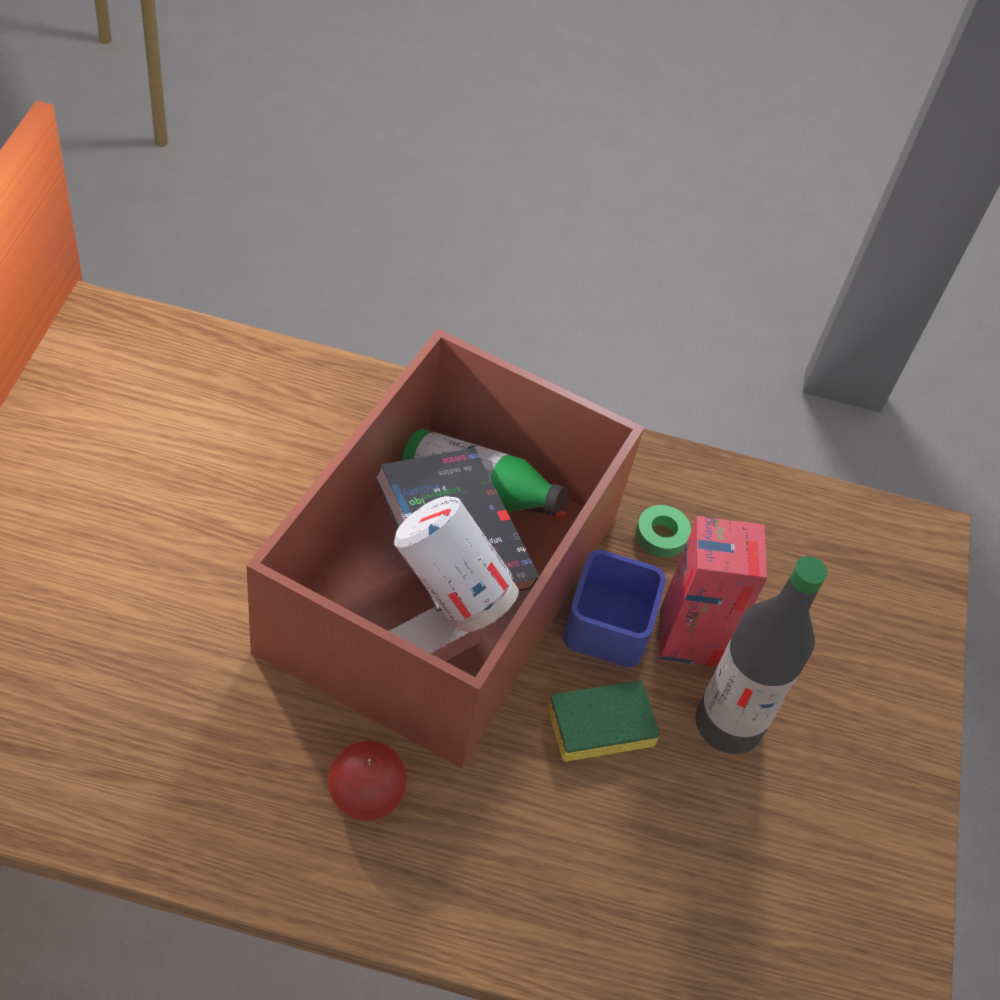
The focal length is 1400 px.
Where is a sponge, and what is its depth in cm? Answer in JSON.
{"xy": [603, 720], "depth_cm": 147.5}
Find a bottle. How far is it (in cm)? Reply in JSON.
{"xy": [761, 663], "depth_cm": 135.5}
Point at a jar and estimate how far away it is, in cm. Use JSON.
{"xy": [457, 564], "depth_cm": 136.0}
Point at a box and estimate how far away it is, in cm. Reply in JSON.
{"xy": [712, 589], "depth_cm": 144.0}
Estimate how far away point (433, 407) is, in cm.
167.4
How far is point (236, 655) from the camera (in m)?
1.50
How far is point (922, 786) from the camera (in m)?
1.50
